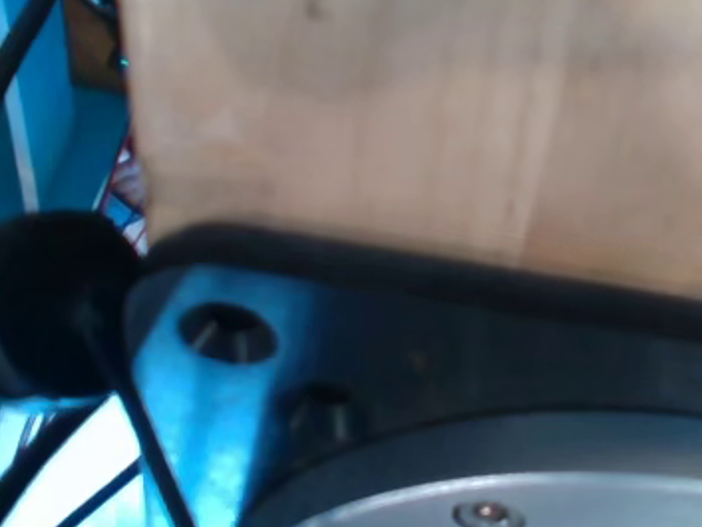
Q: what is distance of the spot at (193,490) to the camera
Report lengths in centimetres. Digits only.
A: 17.7
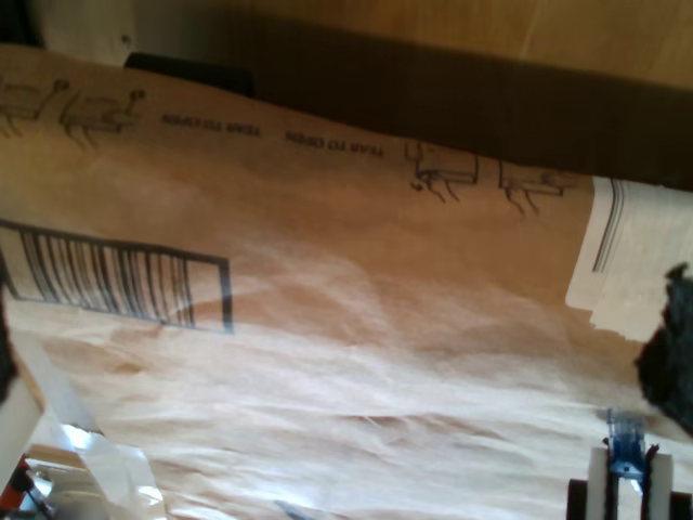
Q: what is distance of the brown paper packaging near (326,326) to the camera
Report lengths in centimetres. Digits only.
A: 20.4
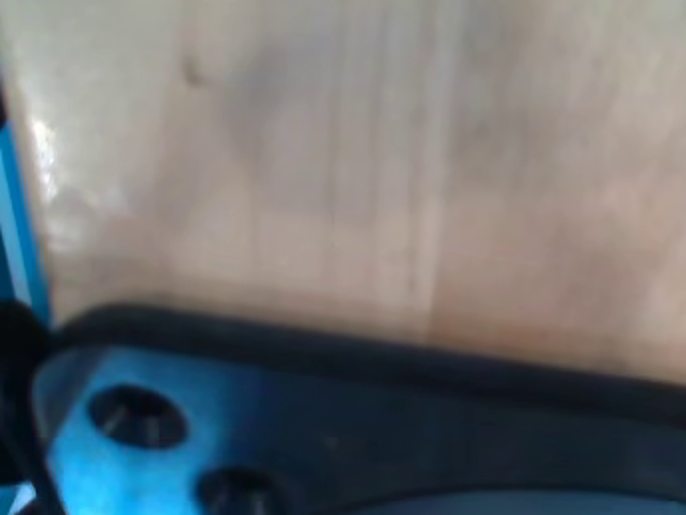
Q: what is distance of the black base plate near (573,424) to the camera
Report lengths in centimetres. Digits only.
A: 13.2
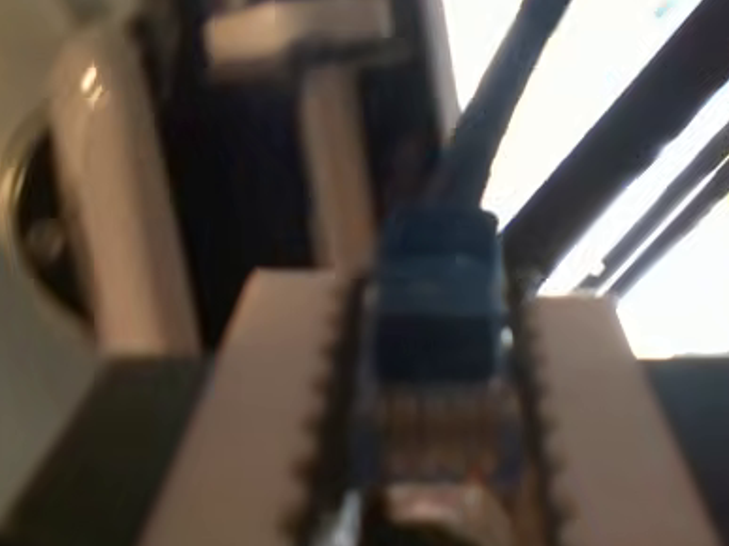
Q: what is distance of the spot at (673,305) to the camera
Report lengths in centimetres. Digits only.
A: 252.8
